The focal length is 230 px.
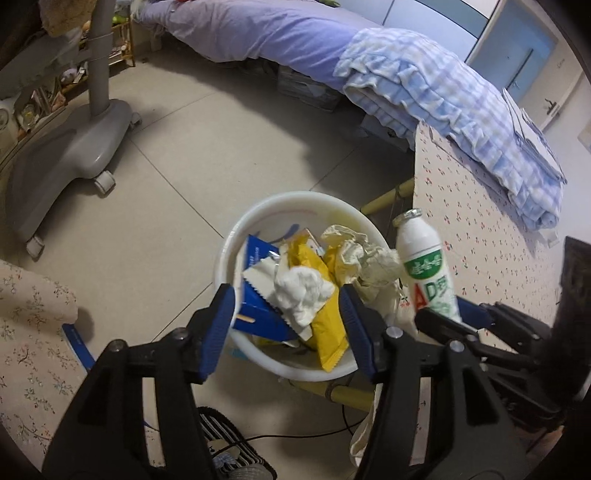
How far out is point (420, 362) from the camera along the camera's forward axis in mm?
61

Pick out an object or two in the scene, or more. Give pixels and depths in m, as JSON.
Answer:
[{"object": "white tissue wad", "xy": [301, 295], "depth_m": 0.164}, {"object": "white bin", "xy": [236, 236], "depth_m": 0.197}]

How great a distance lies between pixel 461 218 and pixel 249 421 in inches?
21.64

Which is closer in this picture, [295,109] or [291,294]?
[291,294]

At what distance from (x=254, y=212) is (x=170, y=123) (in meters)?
0.69

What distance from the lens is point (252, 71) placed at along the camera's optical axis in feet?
2.89

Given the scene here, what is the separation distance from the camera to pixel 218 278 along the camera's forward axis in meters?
0.17

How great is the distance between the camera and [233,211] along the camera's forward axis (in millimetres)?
556

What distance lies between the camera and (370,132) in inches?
33.18

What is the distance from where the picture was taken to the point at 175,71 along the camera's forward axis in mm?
833

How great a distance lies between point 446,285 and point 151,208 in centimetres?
60.7

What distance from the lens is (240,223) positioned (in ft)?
0.65

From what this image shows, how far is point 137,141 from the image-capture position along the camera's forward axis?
1.954 ft

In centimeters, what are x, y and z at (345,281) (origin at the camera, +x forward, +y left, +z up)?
(20.6, -5.5, -4.6)

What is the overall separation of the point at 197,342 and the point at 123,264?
0.51m

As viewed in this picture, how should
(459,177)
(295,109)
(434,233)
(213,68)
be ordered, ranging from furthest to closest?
1. (213,68)
2. (295,109)
3. (459,177)
4. (434,233)

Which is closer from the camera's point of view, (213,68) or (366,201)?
(366,201)

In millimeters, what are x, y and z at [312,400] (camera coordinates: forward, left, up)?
(393, -56, -365)
